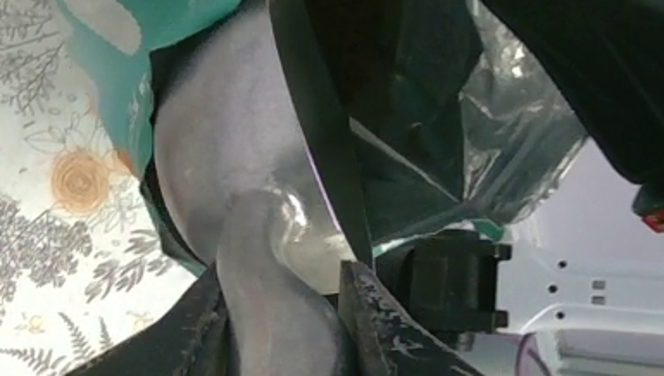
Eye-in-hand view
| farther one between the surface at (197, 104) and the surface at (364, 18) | The surface at (364, 18) |
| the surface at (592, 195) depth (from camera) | 831 mm |
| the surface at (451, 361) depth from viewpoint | 93 mm |
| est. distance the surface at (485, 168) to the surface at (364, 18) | 66 mm |
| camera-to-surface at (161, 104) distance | 176 mm |
